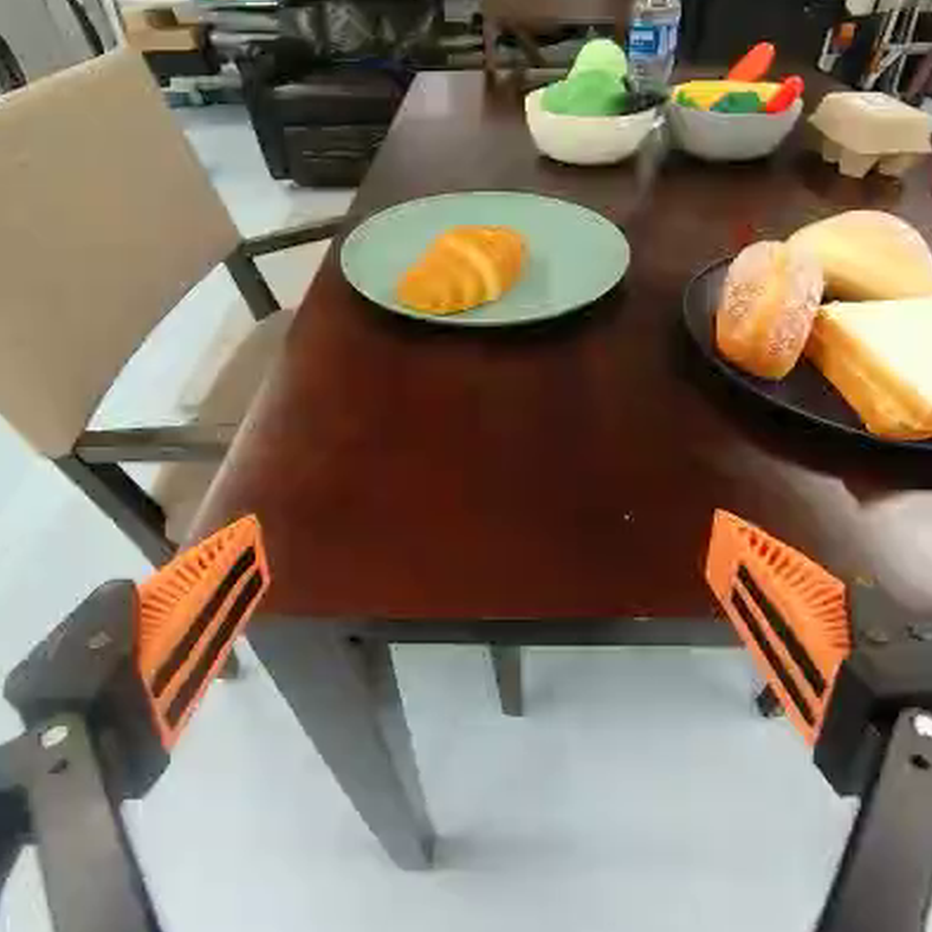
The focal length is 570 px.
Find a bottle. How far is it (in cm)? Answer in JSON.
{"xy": [654, 24], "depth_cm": 74.6}
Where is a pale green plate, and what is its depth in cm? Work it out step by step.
Location: (578, 256)
Edge pixels: (339, 260), (628, 260)
Span in pixels = 628 − 339 = 289 px
True span ≈ 25.3 cm
Distance from the camera = focal length × true span ÷ span in pixels = 570 × 25.3 ÷ 289 = 49.9 cm
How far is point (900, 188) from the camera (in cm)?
64.8
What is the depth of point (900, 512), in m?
0.305
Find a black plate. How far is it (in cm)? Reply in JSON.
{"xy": [805, 393], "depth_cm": 37.5}
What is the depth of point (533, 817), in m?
0.799
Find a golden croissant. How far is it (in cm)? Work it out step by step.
Location: (464, 266)
Edge pixels: (403, 270), (523, 270)
Span in pixels = 523 − 403 = 120 px
True span ≈ 10.3 cm
Distance from the camera = focal length × true span ÷ span in pixels = 570 × 10.3 ÷ 120 = 48.9 cm
